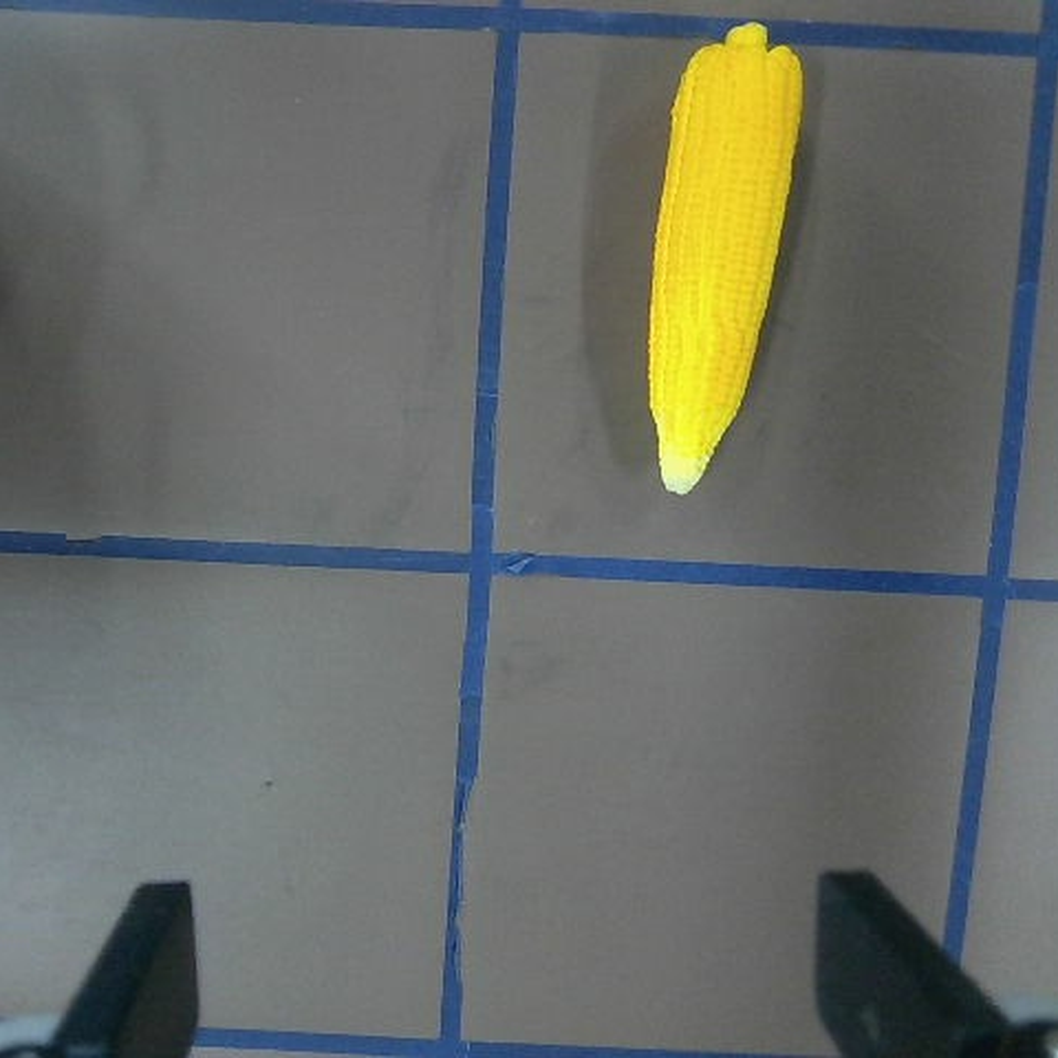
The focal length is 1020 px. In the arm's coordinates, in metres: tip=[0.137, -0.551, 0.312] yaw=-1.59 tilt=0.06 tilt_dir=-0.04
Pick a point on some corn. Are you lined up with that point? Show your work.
Corn: pixel (724, 241)
Where the gripper would land: (455, 628)
Gap right in the picture ≈ 0.108 m
Gap up in the picture ≈ 0.160 m
Picture right, in the arm's axes = (cos(yaw), sin(yaw)) = (cos(-1.59), sin(-1.59)) = (-0.019, -1.000)
Picture up, in the arm's axes = (-sin(yaw), cos(yaw)) = (1.000, -0.019)
Move = gap right · picture right + gap up · picture up = 0.108 · (-0.019, -1.000) + 0.160 · (1.000, -0.019) = (0.158, -0.111) m
New position = tip + move = (0.137, -0.551) + (0.158, -0.111) = (0.295, -0.662) m
Distance to move = √(0.158² + (-0.111)²) = 0.193 m
Lined up (within 0.02 m)? 0.193 ≥ 0.02, so no
